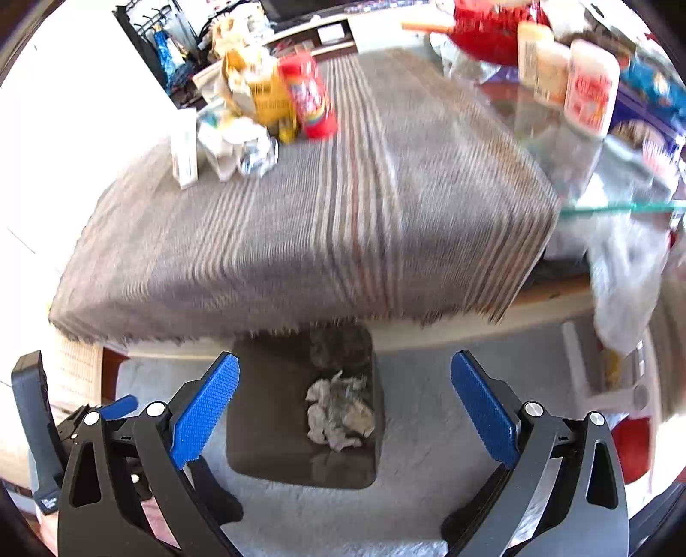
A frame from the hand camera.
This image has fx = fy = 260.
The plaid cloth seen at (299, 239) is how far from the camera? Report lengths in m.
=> 0.178 metres
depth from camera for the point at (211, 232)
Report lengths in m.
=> 0.217 metres
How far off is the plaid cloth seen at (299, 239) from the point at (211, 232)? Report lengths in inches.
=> 3.9 inches
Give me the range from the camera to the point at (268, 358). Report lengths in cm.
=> 50.5 centimetres
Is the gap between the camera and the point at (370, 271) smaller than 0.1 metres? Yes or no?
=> No
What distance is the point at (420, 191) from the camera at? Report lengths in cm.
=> 16.8 centimetres
